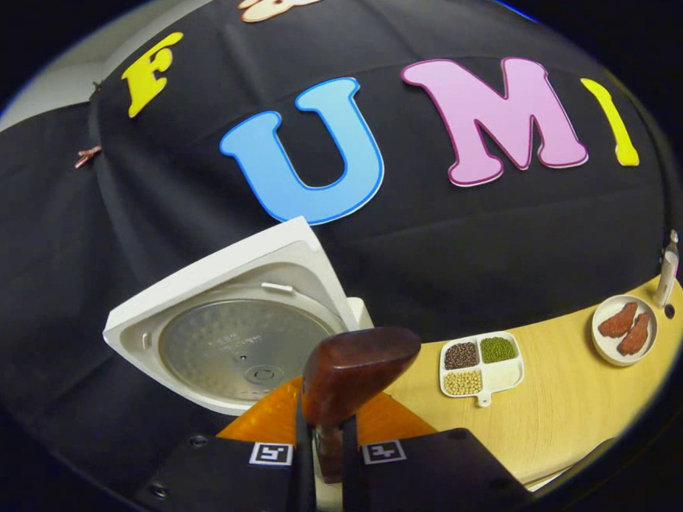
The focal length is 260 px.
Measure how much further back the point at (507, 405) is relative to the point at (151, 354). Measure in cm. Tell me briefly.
8.9 cm farther.
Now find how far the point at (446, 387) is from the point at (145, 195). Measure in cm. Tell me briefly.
~86.5 cm
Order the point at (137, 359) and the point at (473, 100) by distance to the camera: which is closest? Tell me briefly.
The point at (137, 359).
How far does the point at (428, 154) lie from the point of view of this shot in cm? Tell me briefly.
I'd estimate 40.6 cm.
